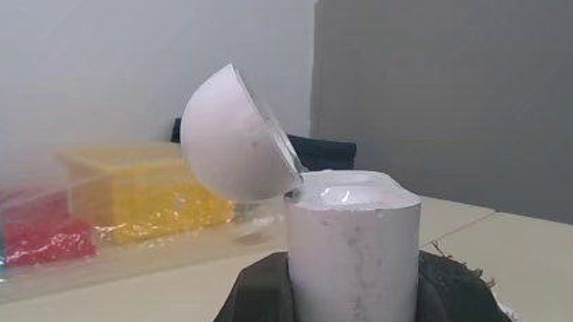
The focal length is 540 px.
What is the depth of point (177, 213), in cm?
53.4
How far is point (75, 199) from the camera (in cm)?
50.7
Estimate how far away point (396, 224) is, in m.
0.076
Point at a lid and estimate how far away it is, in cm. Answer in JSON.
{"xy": [239, 152], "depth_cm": 7.8}
